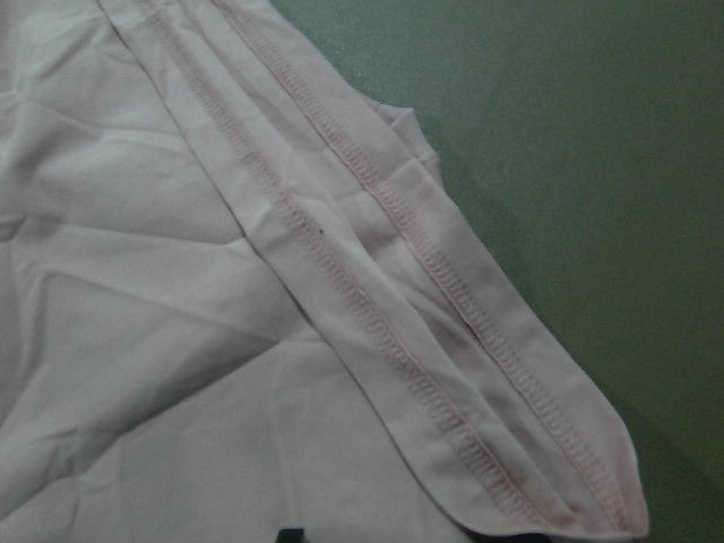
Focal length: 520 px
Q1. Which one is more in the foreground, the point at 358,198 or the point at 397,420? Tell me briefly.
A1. The point at 397,420, it seems.

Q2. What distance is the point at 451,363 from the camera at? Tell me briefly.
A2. It's about 0.164 m away.

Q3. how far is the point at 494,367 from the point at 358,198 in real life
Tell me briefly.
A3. Around 0.073 m, point to point.

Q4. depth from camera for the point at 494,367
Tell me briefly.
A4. Estimated at 0.162 m.

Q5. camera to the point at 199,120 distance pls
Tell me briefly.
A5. Roughly 0.196 m from the viewpoint.

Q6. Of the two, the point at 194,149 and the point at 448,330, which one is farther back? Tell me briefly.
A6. The point at 194,149 is deeper.

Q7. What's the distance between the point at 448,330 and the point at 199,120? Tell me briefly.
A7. Approximately 0.120 m.

